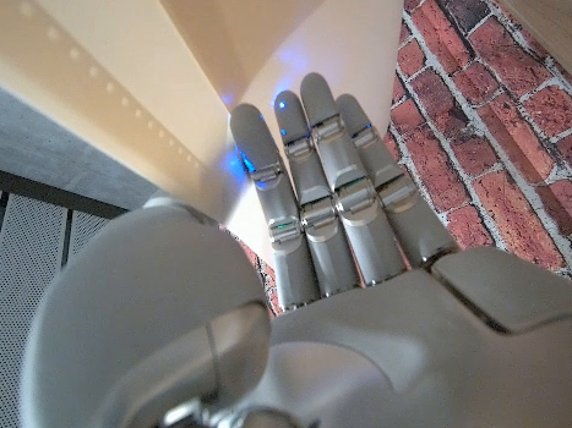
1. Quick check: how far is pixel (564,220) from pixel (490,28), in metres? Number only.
0.393
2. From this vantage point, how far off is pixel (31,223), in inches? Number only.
43.1
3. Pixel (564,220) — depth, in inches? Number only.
15.6
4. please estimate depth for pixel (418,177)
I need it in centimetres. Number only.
53.8
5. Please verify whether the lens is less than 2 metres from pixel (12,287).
Yes.
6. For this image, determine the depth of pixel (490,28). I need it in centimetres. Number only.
54.7
